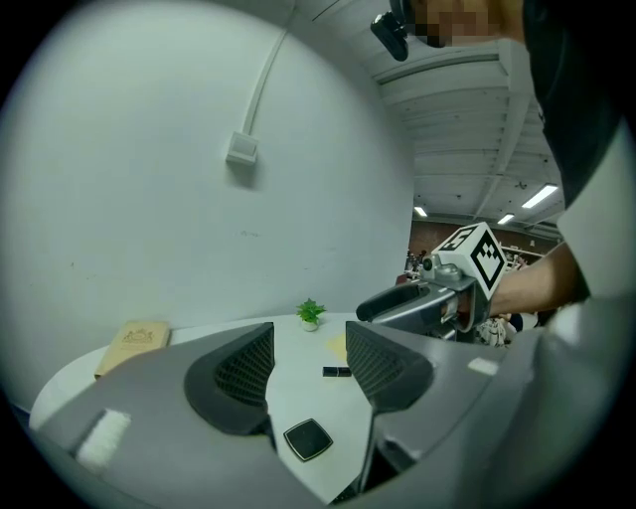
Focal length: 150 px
> Please report the distance between the lens and the surface at (201,326).
approximately 403 mm
> Range to the surface at (196,240)?
approximately 374 mm
> How far from the camera would you say the surface at (419,224) is?
approximately 4648 mm
> How much distance separates the camera from the tube at (337,372)?
approximately 314 mm
> Which one is farther, camera-wise: the surface at (260,177) or the surface at (274,377)?
the surface at (260,177)
